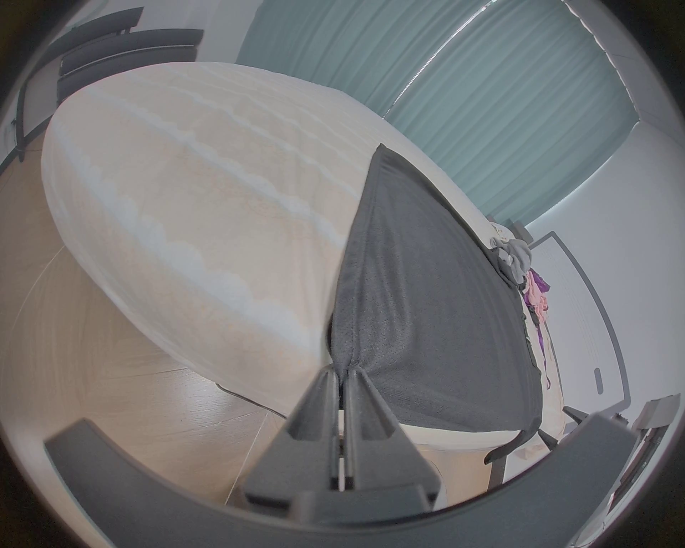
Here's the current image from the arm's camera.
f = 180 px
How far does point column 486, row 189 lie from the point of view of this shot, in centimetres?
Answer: 133.3 cm
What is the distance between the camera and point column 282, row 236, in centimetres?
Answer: 11.2 cm
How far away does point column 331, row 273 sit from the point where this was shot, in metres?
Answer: 0.118 m
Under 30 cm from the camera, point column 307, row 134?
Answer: yes
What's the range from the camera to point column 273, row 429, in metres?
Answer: 0.358 m
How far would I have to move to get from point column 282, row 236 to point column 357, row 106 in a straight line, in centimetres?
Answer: 93.1 cm
